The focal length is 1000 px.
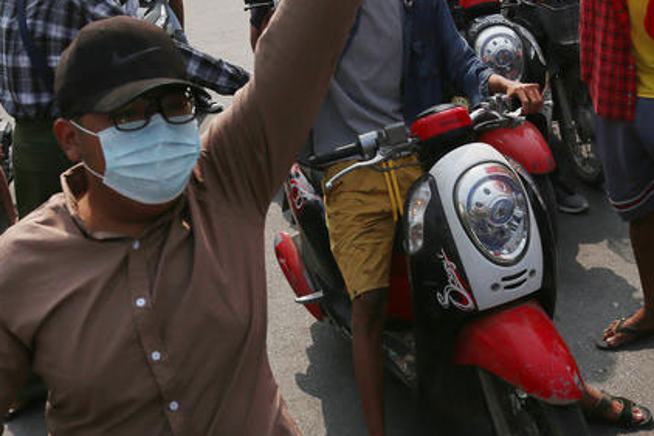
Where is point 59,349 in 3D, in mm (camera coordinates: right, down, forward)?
(-505, 248, 1870)

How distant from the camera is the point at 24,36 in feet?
13.2

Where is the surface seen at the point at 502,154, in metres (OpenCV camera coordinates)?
(0.61, -0.22, 3.48)

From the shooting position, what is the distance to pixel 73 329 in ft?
6.12

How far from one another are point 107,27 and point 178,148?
0.87 ft

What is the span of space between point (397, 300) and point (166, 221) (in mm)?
1898

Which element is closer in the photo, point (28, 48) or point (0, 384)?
point (0, 384)

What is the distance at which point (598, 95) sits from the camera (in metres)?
3.88

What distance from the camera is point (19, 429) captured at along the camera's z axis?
4436 mm

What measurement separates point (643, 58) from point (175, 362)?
2.53 meters

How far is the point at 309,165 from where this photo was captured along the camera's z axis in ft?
12.3

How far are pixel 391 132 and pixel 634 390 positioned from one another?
1.52m

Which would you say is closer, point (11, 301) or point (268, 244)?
point (11, 301)

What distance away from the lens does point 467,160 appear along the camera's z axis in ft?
10.6

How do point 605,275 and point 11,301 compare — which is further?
point 605,275

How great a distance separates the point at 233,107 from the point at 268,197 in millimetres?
196

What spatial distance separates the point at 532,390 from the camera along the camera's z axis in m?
2.95

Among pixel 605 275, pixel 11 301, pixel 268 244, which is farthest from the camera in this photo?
pixel 268 244

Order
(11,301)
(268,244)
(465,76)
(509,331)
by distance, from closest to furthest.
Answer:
(11,301), (509,331), (465,76), (268,244)

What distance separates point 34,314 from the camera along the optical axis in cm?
187

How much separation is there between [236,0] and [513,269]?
35.3ft

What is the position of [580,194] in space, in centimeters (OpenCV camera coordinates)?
(145, -13, 580)

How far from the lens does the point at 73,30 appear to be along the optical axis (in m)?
4.03
